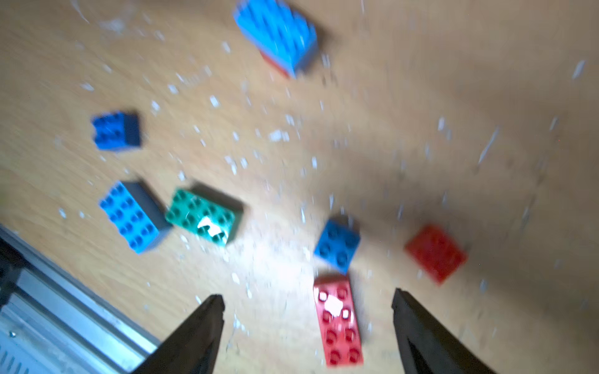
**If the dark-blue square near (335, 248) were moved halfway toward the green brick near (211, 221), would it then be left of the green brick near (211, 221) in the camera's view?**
no

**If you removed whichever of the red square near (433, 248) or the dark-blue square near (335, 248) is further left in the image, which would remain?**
the red square

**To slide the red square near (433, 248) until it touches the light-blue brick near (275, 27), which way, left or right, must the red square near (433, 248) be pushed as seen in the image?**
left

